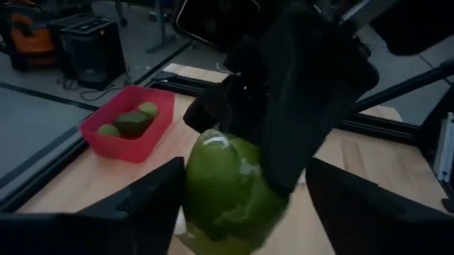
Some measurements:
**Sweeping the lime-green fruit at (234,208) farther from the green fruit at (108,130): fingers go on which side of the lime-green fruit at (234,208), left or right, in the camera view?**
left

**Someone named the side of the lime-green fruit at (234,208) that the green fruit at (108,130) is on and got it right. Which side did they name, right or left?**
left

